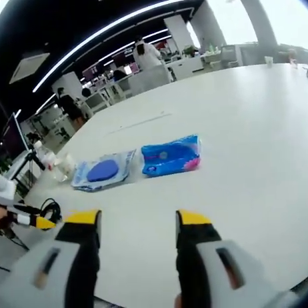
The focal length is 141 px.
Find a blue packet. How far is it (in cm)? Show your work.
Pixel: (171, 156)
Edge pixels: (144, 161), (200, 151)
Size in the image = √((200 − 144)² + (161 − 151)²) = 57 px
Physical size ≈ 12.8 cm
Distance from the camera = focal length × physical size ÷ size in the image = 141 × 12.8 ÷ 57 = 31.7 cm
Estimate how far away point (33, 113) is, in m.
4.416
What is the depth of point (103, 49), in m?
4.161
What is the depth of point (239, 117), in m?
0.310
